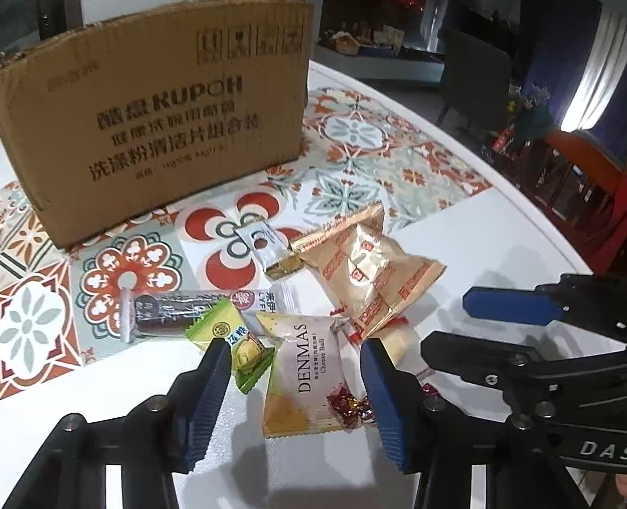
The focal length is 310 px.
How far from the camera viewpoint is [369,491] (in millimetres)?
122

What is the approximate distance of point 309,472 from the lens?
0.416ft

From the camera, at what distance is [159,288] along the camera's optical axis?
0.182m

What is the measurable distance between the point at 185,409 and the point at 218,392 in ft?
0.079

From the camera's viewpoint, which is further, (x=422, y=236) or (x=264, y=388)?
(x=422, y=236)

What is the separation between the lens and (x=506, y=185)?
12.80 inches

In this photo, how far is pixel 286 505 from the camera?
11.4cm

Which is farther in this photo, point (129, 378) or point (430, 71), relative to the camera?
point (430, 71)

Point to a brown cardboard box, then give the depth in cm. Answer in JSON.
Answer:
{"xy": [154, 122], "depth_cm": 17.1}

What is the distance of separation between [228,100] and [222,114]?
0.037 ft

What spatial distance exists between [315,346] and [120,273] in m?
0.145

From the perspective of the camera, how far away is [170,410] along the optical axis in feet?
0.228

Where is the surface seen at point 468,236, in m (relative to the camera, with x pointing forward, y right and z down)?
(0.255, 0.141, -0.017)

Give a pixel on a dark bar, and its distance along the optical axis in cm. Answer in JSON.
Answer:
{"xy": [179, 310], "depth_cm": 15.7}

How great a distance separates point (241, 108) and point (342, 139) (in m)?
0.151

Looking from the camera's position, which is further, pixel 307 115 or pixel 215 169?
pixel 307 115

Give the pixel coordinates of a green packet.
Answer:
(234, 342)

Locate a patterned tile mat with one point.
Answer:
(24, 277)

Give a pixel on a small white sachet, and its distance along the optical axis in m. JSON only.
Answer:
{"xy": [262, 242], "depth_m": 0.204}

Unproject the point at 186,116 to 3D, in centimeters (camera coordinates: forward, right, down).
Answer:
(18.5, -8.6, -9.6)

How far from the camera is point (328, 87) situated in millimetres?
448

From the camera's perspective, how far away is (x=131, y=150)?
0.174m
